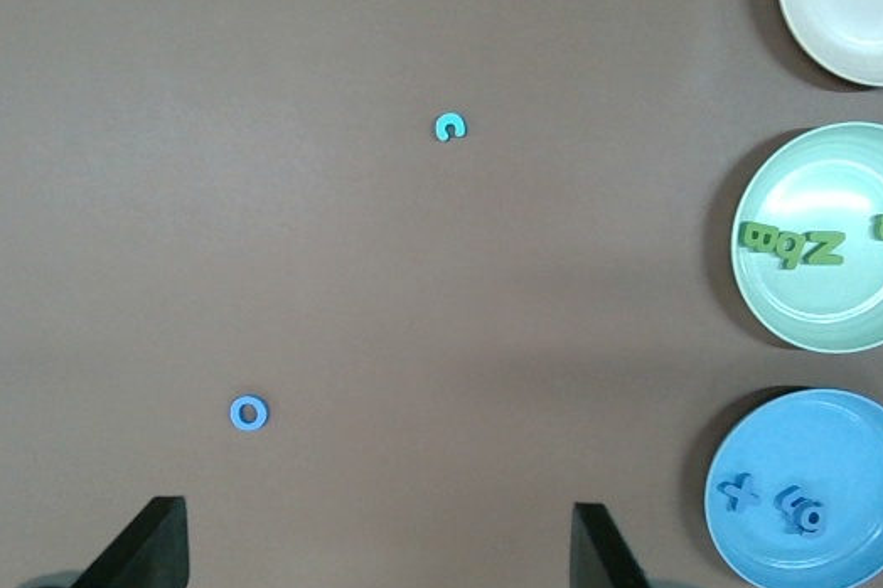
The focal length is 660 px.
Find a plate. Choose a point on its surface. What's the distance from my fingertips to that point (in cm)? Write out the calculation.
Where the fingertips would meet: at (380, 533), depth ~ 16.4 cm
Plate: at (845, 233), depth ~ 57.4 cm
Forward = object depth - fingertip depth = 57.4 - 16.4 = 41.0 cm
Right of the fingertips ~ 38.6 cm
Down from the fingertips ~ -11.0 cm
Straight-line distance = sqrt(forward**2 + right**2 + down**2) = sqrt(41.0**2 + 38.6**2 + (-11.0)**2) = 57.4 cm
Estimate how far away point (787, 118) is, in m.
0.569
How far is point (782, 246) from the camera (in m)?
0.570
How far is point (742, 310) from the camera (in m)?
0.589
